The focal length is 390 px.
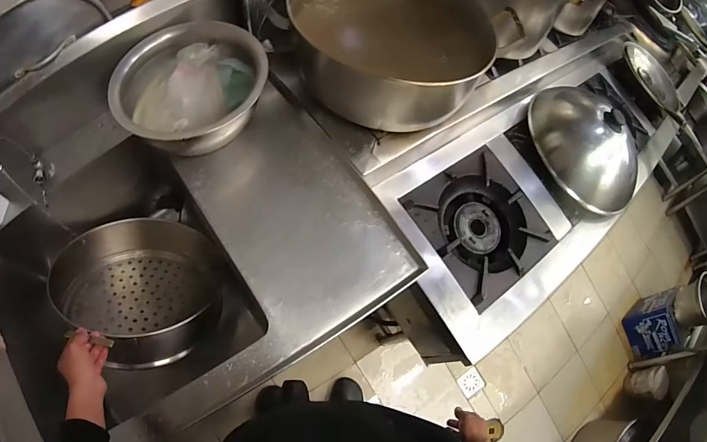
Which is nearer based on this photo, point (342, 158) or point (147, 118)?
point (147, 118)

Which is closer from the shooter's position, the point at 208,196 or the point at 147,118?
the point at 147,118

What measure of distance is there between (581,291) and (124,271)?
6.254 ft

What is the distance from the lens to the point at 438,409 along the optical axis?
54.21 inches

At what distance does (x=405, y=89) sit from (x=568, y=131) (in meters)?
0.52

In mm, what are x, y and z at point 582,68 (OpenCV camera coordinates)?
(830, -550, 1121)

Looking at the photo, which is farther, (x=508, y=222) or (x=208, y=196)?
(x=508, y=222)

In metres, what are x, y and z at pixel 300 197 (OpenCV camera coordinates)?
(-0.101, -0.045, 0.736)

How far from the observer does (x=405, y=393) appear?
1412mm

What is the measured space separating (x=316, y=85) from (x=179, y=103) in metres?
0.26

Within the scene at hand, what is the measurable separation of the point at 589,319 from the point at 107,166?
2070 mm

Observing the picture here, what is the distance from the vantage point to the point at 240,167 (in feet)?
2.38

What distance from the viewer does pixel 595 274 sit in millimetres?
1710

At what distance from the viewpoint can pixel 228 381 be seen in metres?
0.57

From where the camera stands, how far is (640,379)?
141.8 centimetres

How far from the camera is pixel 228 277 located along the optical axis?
93.1 centimetres

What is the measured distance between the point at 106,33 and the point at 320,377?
1.28m

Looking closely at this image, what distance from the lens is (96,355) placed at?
52.4cm

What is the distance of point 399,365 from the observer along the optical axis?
146.6 cm

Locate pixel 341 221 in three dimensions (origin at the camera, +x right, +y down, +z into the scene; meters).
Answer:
(-0.023, 0.001, 0.722)

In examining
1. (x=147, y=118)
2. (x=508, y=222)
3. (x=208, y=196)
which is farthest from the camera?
(x=508, y=222)

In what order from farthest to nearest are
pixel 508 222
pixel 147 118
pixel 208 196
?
pixel 508 222 → pixel 208 196 → pixel 147 118

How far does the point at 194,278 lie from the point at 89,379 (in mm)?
489
